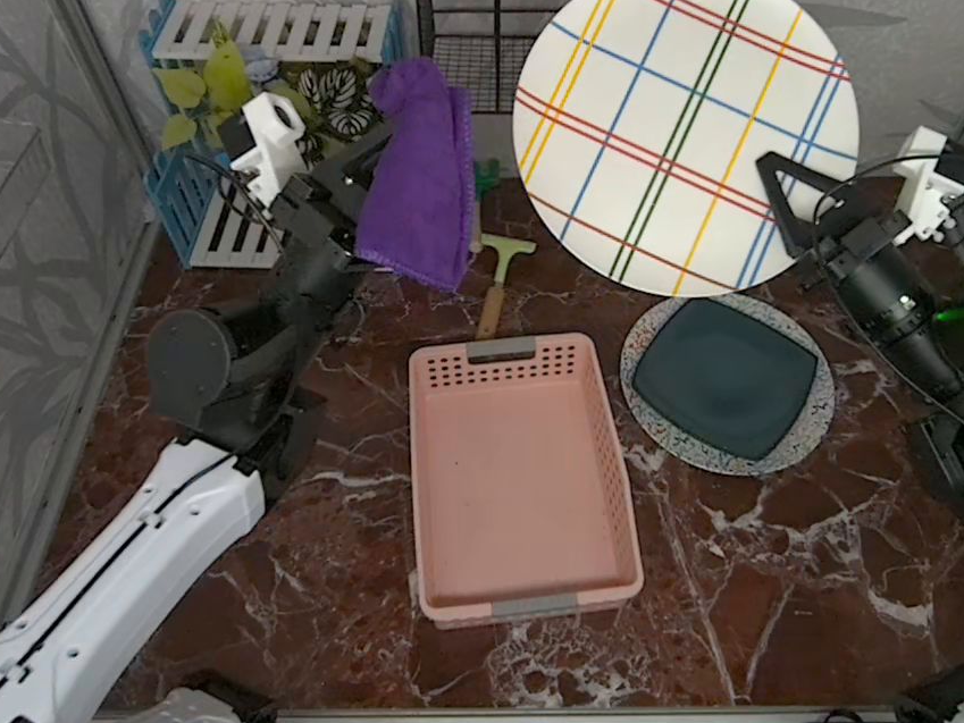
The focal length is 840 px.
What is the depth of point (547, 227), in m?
0.601
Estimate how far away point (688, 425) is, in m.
0.950
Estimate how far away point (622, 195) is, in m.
0.616
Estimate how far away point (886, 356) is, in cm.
57.1
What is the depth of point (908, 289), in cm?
56.7
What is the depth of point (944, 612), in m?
0.841
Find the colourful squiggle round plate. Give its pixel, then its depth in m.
(717, 384), 0.975 m
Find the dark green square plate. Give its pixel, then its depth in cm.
(724, 378), 97.8 cm
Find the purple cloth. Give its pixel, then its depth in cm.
(417, 210), 51.0 cm
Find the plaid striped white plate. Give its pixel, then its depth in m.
(654, 99), 0.624 m
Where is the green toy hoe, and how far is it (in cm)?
(495, 297), 106.4 cm
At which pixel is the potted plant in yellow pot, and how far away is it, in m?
(330, 89), 0.945 m
